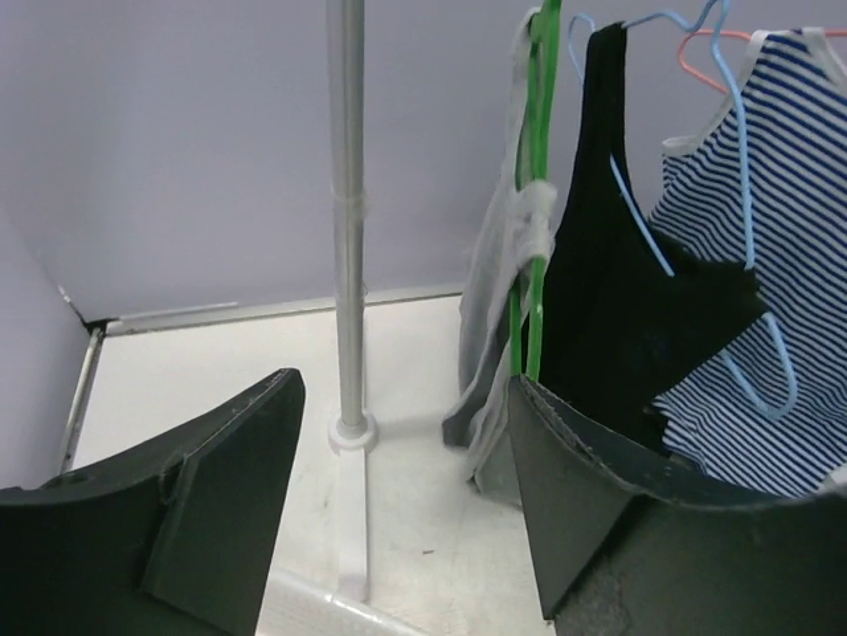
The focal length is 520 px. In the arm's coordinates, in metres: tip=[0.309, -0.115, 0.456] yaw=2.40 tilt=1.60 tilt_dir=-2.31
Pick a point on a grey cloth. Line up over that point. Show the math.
Grey cloth: at (516, 235)
Where the gripper would land: below the picture
Offset right in the picture ≈ 0.054 m
Offset up in the picture ≈ 0.128 m
Picture right, in the arm's axes = (cos(yaw), sin(yaw)) = (cos(2.40), sin(2.40)) = (-0.737, 0.675)
Picture up, in the arm's axes = (-sin(yaw), cos(yaw)) = (-0.675, -0.737)
Move = offset right × picture right + offset up × picture up = 0.054 × (-0.737, 0.675) + 0.128 × (-0.675, -0.737) = (-0.126, -0.058) m
Goal = tip + move = (0.309, -0.115) + (-0.126, -0.058) = (0.183, -0.173) m
Distance to move = √((-0.126)² + (-0.058)²) = 0.139 m
Lined up already (within 0.02 m)? 0.139 ≥ 0.02, so no
